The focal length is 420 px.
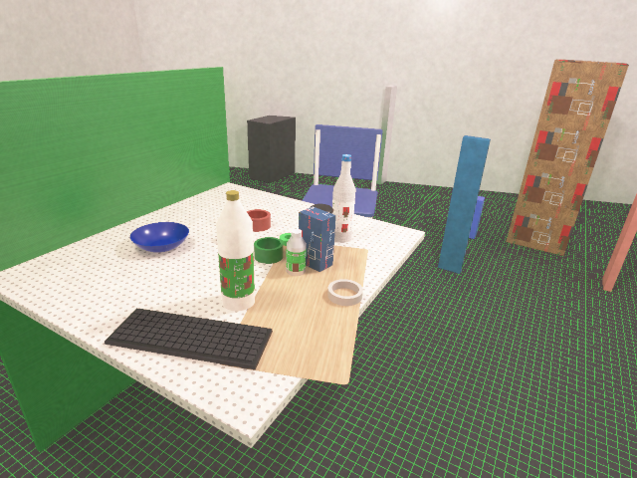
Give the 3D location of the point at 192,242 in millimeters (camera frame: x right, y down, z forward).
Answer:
(-429, 12, 1424)

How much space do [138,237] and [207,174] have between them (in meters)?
0.56

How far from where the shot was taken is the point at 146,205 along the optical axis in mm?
1609

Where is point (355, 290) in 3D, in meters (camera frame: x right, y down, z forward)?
(0.106, 0.146, 1.187)

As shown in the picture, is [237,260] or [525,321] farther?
[525,321]

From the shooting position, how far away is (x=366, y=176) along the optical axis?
8.816 feet

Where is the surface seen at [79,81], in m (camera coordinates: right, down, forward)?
(-0.728, -0.480, 1.270)

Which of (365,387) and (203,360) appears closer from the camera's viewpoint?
(203,360)

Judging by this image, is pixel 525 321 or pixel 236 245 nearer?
pixel 236 245

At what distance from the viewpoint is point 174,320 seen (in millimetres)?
1018

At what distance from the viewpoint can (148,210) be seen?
5.325ft

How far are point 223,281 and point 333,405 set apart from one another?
92.3cm

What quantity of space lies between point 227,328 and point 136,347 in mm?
202

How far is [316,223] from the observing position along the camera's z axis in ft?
4.01

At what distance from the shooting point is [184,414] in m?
1.65

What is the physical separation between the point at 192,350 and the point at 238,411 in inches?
7.69

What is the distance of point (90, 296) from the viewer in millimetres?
1123

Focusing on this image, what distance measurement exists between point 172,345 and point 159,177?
888mm

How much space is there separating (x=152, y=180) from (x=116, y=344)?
0.82 metres

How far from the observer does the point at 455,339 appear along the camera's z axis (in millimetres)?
2122

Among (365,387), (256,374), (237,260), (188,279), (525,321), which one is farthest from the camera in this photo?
(525,321)

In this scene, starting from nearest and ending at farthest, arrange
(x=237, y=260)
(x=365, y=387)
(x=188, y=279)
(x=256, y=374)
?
(x=256, y=374) → (x=237, y=260) → (x=188, y=279) → (x=365, y=387)

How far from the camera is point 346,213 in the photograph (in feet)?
4.65
